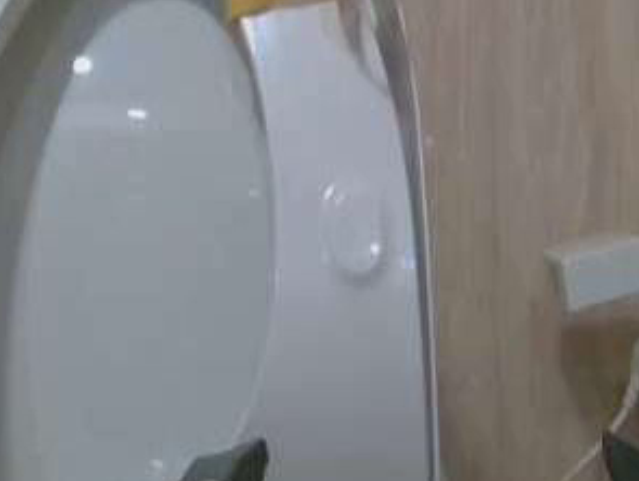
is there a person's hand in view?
No, none visible

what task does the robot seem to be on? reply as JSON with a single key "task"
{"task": "unclear, possibly handling or cleaning a toilet"}

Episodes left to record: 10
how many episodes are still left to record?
There are 10 episodes left to record.

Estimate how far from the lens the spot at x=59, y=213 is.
Around 485 millimeters.

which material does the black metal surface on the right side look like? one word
Wood

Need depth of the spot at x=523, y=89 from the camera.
Around 694 millimeters.

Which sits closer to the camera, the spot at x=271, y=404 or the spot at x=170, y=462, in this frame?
The spot at x=271, y=404.

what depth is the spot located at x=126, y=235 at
Around 479 millimeters.

